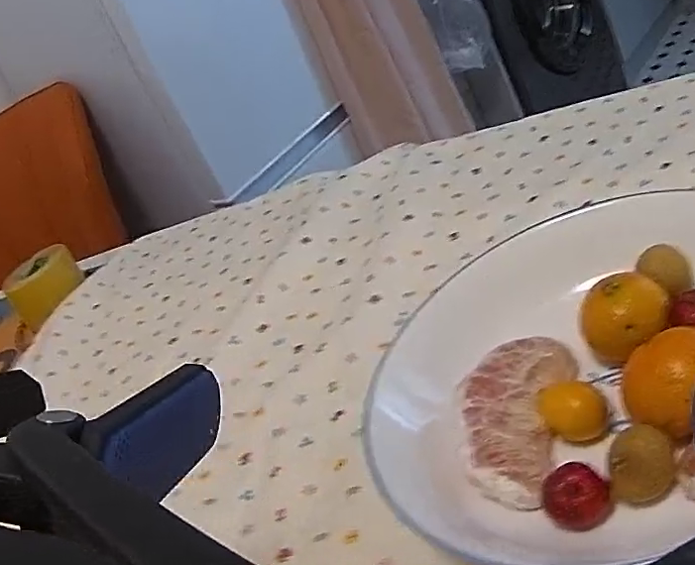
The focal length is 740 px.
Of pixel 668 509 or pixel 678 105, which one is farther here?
pixel 678 105

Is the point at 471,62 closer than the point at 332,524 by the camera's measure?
No

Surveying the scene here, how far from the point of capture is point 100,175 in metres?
1.182

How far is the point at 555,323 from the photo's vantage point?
33.8cm

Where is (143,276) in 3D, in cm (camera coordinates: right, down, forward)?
(-18.7, -0.3, 65.9)

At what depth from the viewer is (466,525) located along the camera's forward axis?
0.254 meters

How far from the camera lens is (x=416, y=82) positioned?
1389 millimetres

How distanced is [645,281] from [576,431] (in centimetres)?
7.2

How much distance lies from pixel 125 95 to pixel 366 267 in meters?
0.836

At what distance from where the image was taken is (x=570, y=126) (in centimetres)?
52.2

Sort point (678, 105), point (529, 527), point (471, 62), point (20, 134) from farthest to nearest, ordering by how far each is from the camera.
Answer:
point (471, 62), point (20, 134), point (678, 105), point (529, 527)

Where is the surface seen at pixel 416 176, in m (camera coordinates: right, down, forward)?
(0.053, -0.081, 0.562)

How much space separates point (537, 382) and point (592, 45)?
6.331ft

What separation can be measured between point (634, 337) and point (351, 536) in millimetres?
144

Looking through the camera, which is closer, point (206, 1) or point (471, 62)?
point (206, 1)

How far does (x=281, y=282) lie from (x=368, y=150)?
3.016ft

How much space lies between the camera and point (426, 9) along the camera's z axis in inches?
58.88

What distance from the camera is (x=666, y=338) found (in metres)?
0.248

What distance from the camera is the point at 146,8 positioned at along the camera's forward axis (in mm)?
1064

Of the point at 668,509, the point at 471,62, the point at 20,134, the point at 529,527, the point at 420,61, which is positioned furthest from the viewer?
the point at 471,62

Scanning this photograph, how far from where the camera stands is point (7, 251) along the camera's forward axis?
1345 millimetres

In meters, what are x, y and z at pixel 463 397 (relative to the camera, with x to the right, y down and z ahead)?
(0.047, 0.048, 0.302)

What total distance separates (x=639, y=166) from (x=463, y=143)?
18.0cm
